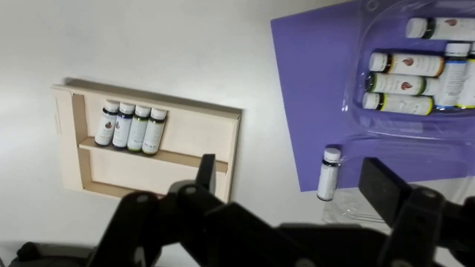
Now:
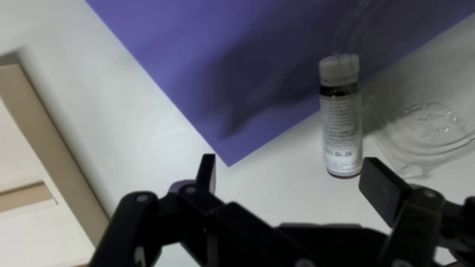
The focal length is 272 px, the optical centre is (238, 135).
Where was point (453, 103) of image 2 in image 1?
hidden
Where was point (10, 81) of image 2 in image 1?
[238, 122]
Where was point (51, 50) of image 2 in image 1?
[257, 115]
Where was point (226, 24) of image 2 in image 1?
[333, 139]
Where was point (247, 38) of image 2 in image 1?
[338, 148]
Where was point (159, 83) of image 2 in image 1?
[292, 147]
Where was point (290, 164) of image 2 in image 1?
[326, 202]
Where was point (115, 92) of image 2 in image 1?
[272, 141]
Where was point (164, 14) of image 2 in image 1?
[311, 125]
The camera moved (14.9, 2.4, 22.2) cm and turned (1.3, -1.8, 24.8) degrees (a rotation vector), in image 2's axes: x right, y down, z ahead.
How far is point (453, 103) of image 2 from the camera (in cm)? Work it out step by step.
Match in image 1: hidden, so can't triangulate
Depth ≈ 18.8 cm
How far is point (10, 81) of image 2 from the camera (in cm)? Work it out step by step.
Match in image 1: (238, 122)
Lens distortion: small
With the camera's turn undone = (238, 122) rotated by (-1.3, 1.8, -24.8) degrees = (242, 127)
Disparity in x = 242 - 10 = 232 px
Pixels from centre = 242 - 238 = 4 px
Depth = (focal length × move right - pixels from centre × move ahead) / disparity = (272 × 14.9 - 4 × 22.2) / 232 = (4052.8 - 88.8) / 232 = 3964 / 232 = 17.1 cm
